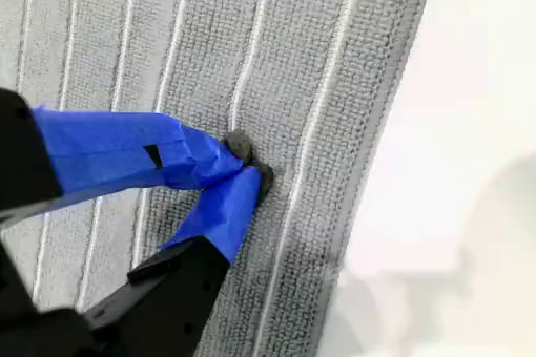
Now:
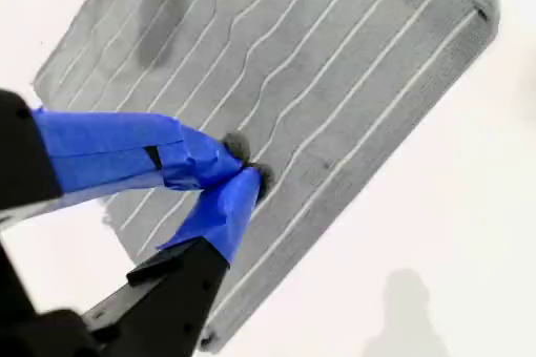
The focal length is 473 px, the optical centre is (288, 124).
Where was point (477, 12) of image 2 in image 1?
out of view
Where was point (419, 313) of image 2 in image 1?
out of view
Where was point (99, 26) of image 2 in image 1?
out of view
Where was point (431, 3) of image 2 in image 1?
out of view
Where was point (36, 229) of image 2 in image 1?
out of view
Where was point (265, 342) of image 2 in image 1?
out of view
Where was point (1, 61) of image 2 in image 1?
out of view
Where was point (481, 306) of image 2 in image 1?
out of view
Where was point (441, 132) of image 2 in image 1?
out of view
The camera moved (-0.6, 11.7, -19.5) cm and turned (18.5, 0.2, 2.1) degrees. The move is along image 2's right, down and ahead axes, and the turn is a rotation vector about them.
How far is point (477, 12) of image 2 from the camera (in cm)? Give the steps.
Same point in image 1: out of view, so can't triangulate
Estimated depth ≈ 25.6 cm
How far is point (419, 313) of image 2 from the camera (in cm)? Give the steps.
Same point in image 1: out of view, so can't triangulate
Estimated depth ≈ 24.6 cm
